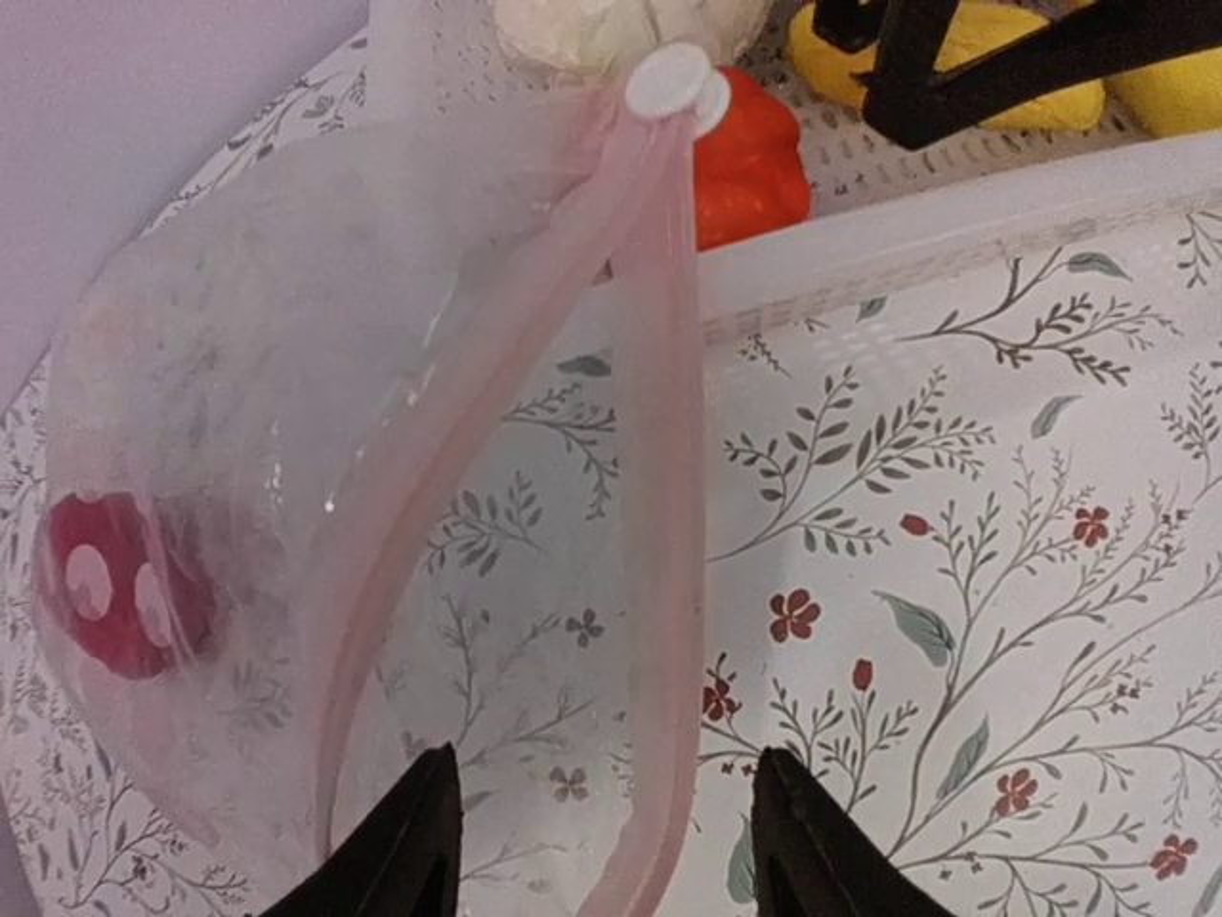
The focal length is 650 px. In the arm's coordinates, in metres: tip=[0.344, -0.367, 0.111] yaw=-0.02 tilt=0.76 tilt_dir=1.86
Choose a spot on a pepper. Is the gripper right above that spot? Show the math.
Pepper: pixel (753, 190)
Where the gripper would land: (704, 702)
Gap right in the picture ≈ 0.028 m
Gap up in the picture ≈ 0.139 m
Picture right, in the arm's axes = (cos(yaw), sin(yaw)) = (cos(-0.02), sin(-0.02)) = (1.000, -0.020)
Picture up, in the arm's axes = (-sin(yaw), cos(yaw)) = (0.020, 1.000)
Move = gap right · picture right + gap up · picture up = 0.028 · (1.000, -0.020) + 0.139 · (0.020, 1.000) = (0.031, 0.138) m
Target = tip + move = (0.344, -0.367) + (0.031, 0.138) = (0.375, -0.229) m
Distance to move = √(0.031² + 0.138²) = 0.141 m
Lined up (within 0.02 m)? 0.141 ≥ 0.02, so no
